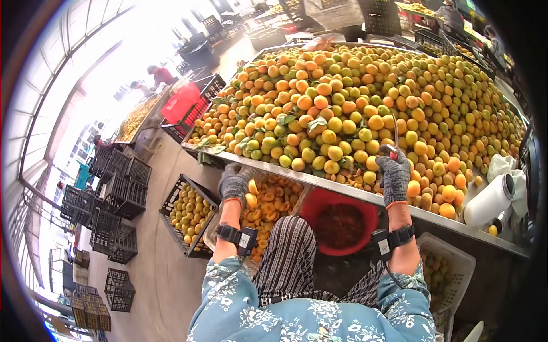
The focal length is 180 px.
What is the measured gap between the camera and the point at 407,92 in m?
0.435

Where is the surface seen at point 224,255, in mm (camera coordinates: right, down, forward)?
(-111, 170, 368)

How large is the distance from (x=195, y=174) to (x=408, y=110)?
60.59 inches

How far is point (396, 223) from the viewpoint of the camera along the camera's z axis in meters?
0.289

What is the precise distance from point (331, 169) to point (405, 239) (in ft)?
0.941

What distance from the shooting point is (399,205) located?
0.281 meters

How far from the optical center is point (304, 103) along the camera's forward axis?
0.548 meters

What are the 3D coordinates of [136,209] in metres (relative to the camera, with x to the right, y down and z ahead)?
(-1.606, 0.327, 1.597)

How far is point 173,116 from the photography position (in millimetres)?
906

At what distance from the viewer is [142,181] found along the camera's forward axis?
1729 millimetres

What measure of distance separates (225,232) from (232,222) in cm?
3.3

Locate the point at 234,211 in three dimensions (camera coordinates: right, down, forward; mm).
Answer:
(-92, 73, 412)

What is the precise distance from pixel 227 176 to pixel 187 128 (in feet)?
2.413

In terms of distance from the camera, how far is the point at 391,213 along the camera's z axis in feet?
0.994

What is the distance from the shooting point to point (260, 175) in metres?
0.997

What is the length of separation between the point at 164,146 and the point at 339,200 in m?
2.223

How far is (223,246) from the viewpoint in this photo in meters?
0.377
